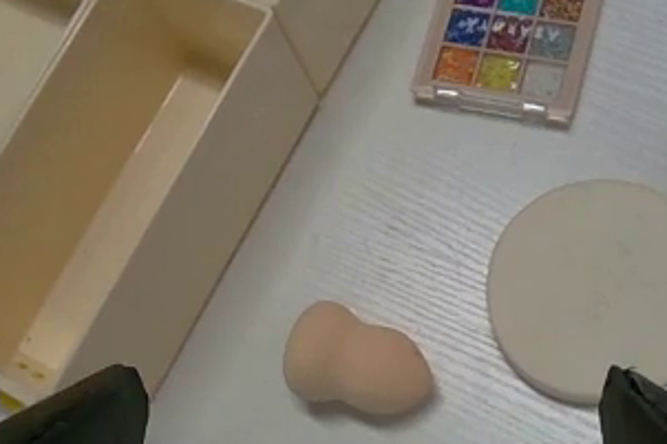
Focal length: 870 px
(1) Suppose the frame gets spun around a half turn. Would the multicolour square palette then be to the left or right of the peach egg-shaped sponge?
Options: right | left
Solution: left
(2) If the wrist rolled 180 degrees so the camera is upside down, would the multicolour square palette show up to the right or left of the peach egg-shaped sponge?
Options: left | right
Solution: left
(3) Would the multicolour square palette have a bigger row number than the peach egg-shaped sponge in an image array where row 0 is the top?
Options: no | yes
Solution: no
